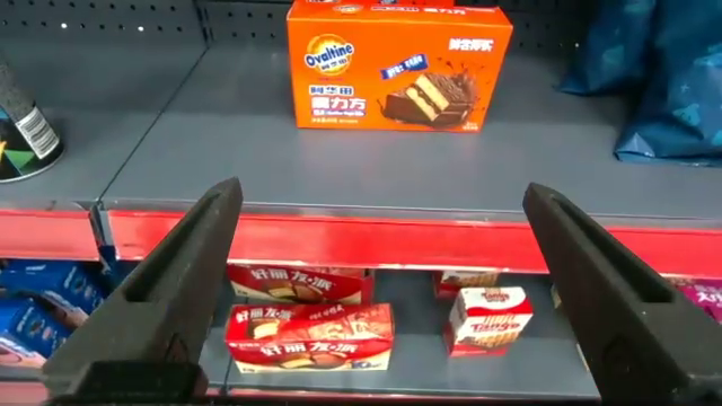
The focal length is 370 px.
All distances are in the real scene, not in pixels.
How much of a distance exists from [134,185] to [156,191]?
2.0 centimetres

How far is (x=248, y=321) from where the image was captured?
0.503m

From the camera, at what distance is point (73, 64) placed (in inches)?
16.23

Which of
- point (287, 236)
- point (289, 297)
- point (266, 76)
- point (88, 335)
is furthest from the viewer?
point (289, 297)

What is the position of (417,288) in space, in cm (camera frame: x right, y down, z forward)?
(10.2, 15.8, 66.7)

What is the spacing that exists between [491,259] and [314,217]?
0.460 feet

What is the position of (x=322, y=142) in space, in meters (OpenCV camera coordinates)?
(-0.034, -0.050, 0.322)

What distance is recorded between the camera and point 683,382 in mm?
62

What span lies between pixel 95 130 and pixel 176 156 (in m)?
0.094

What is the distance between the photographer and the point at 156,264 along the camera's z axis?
84 millimetres

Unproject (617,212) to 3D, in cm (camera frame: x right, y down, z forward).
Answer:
(19.3, 0.9, 27.8)

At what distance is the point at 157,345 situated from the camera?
69mm

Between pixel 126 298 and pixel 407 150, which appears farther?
pixel 407 150

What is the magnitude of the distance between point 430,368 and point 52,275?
58.1 cm

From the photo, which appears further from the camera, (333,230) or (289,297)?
(289,297)

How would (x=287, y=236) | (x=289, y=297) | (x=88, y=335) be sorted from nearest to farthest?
(x=88, y=335)
(x=287, y=236)
(x=289, y=297)

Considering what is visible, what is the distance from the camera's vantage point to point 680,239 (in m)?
0.273

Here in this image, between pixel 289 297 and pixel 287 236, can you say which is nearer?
pixel 287 236

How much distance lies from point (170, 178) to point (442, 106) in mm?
228

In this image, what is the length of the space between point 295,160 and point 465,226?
0.144 meters

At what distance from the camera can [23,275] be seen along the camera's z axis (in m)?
0.531

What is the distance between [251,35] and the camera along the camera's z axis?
44.3 centimetres

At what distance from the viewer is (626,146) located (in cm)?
32.8
